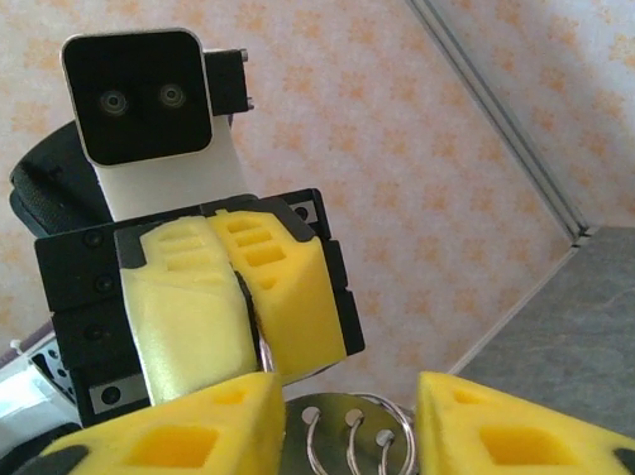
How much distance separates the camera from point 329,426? Somewhere near 0.11 m.
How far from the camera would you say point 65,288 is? Maybe 0.16 m.
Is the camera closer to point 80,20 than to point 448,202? Yes
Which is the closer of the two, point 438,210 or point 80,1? point 80,1
